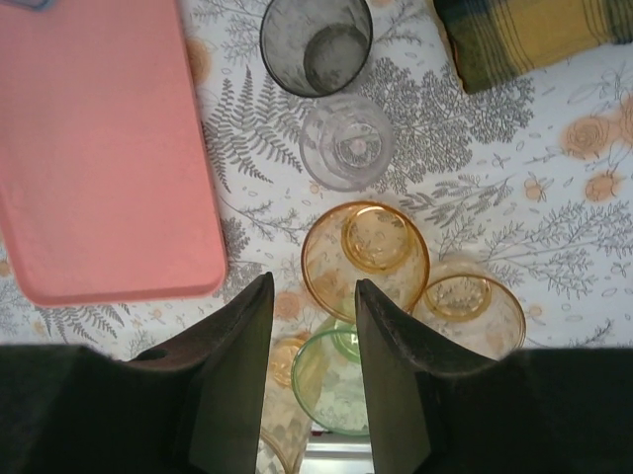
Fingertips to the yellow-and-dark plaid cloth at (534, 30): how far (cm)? About 23.3 cm
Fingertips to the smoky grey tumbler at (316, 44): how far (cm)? About 24.0 cm
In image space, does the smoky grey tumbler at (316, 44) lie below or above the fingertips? Above
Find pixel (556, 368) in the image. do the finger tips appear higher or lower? Higher
